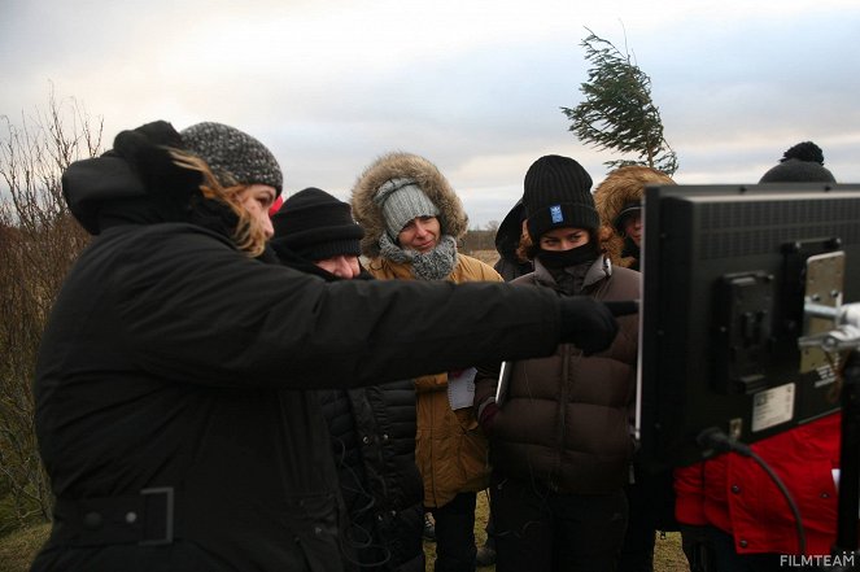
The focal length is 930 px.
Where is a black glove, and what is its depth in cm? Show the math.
Pixel: (586, 323)
Edge pixels: (561, 298), (610, 344)
Size in pixels = √((610 - 561)² + (344 - 298)²) = 67 px
Physical size ≈ 11.8 cm
Depth = focal length · physical size / size in pixels = 930 · 11.8 / 67 = 163.8 cm
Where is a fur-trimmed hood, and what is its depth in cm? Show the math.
Pixel: (422, 179)
Edge pixels: (350, 197), (457, 196)
Size in pixels = √((457 - 350)² + (197 - 196)²) = 107 px
Physical size ≈ 33.4 cm
Depth = focal length · physical size / size in pixels = 930 · 33.4 / 107 = 290.3 cm
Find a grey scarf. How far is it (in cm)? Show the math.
Pixel: (423, 261)
Edge pixels: (380, 250), (455, 262)
Size in pixels = √((455 - 380)² + (262 - 250)²) = 76 px
Physical size ≈ 23.1 cm
Depth = focal length · physical size / size in pixels = 930 · 23.1 / 76 = 282.7 cm
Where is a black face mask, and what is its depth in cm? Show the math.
Pixel: (568, 256)
Edge pixels: (538, 260), (597, 252)
Size in pixels = √((597 - 538)² + (260 - 252)²) = 60 px
Physical size ≈ 15.6 cm
Depth = focal length · physical size / size in pixels = 930 · 15.6 / 60 = 241.8 cm
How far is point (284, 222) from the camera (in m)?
2.471
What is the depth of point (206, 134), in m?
1.809
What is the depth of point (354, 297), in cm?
158.8
